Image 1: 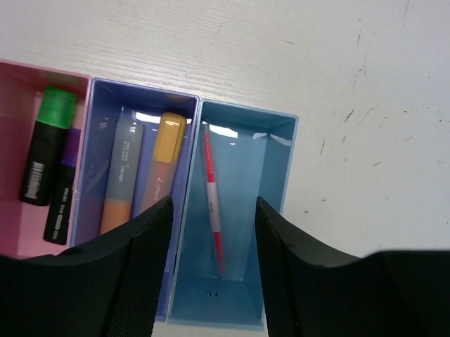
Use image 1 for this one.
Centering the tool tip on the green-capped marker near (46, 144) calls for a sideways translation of 14.8 centimetres to the left.
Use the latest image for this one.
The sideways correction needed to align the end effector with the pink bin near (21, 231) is 18.1 centimetres to the left.
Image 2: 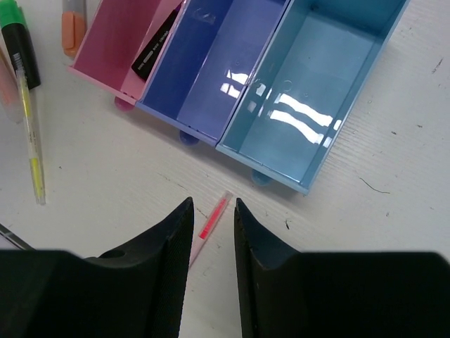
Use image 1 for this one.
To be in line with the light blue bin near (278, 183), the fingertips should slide 4.9 centimetres to the right.
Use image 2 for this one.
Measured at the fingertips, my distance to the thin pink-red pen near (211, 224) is 13.6 centimetres.
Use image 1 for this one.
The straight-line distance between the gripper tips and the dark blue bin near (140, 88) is 9.9 centimetres.
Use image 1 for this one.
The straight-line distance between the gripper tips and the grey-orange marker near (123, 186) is 12.6 centimetres.
